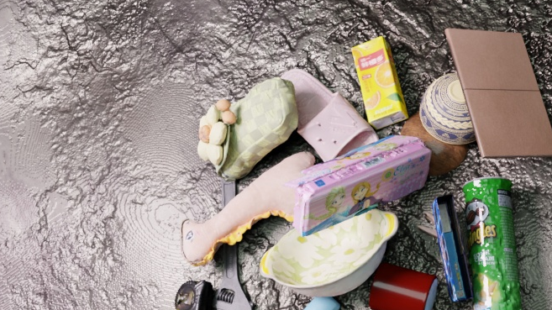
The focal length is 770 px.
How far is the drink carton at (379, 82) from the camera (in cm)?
122.7
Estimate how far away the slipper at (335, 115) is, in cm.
122.7
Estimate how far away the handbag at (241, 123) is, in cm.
121.7
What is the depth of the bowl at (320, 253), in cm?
114.8
